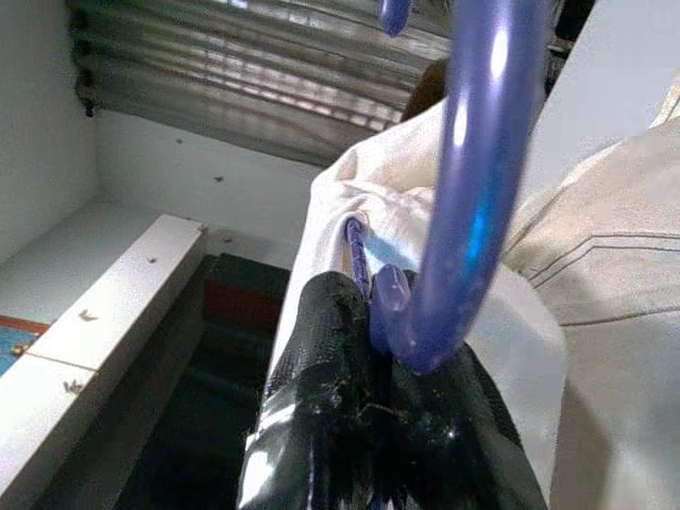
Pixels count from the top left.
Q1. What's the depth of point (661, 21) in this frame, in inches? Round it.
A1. About 12 inches

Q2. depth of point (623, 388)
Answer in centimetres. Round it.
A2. About 14 centimetres

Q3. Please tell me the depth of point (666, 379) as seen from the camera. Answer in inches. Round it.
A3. About 5 inches

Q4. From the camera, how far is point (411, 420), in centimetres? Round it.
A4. About 6 centimetres

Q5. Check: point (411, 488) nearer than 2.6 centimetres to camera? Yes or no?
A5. No

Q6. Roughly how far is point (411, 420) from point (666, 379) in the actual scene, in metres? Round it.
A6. About 0.12 metres

